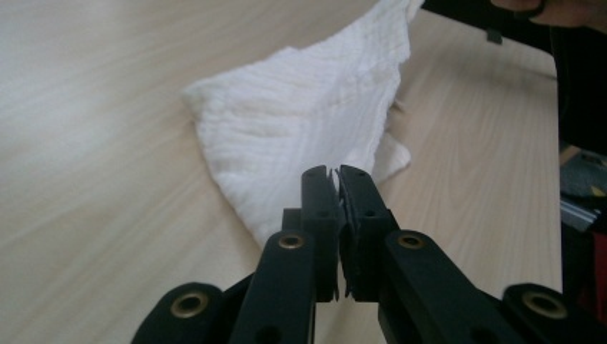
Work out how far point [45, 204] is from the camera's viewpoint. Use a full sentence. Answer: Point [45, 204] lies at roughly 18.0 centimeters from the camera.
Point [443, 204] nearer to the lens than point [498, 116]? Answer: yes
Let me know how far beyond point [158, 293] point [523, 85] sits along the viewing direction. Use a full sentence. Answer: How much farther point [523, 85] is than point [158, 293] from the camera: 22.1 centimeters.
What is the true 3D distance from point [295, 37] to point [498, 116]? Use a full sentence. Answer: The distance of point [295, 37] from point [498, 116] is about 24.4 centimeters.
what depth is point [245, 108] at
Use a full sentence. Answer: Looking through the camera, point [245, 108] is about 22.7 centimeters away.
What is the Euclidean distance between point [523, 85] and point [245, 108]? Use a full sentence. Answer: The segment joining point [523, 85] and point [245, 108] has a length of 35.1 centimeters.
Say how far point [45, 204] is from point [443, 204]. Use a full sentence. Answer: The direct distance between point [45, 204] and point [443, 204] works out to 25.7 centimeters.
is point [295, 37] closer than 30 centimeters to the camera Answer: no
